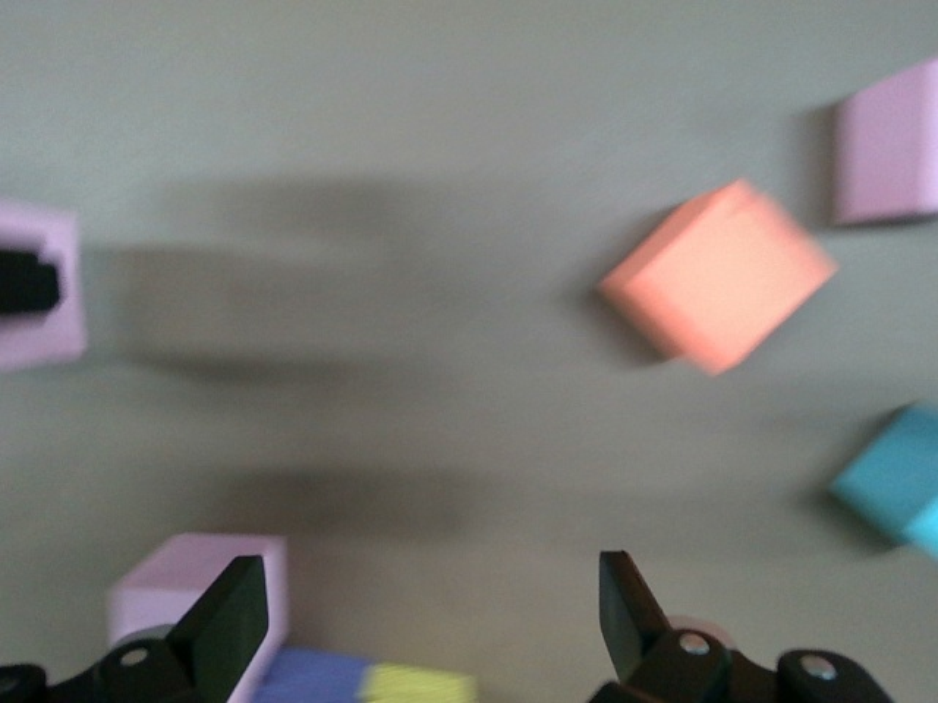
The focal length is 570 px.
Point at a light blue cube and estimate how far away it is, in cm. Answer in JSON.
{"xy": [890, 484], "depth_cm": 28.4}
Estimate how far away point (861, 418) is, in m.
0.317
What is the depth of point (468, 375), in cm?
31.6
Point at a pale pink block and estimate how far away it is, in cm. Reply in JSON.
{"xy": [50, 337], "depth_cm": 26.2}
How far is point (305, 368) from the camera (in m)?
0.316
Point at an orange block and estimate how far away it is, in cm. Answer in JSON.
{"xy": [727, 267], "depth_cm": 25.2}
